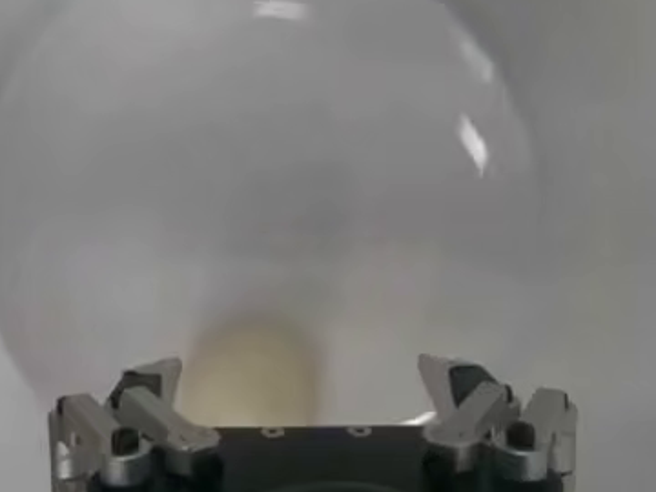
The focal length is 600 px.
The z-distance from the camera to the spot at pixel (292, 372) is 35.9 centimetres.
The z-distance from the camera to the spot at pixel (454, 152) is 36.6 centimetres.
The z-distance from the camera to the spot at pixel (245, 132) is 33.4 centimetres.
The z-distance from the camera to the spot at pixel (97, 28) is 29.7 centimetres.
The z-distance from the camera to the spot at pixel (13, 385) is 31.6 centimetres.
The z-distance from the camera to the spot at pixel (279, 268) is 35.0 centimetres.
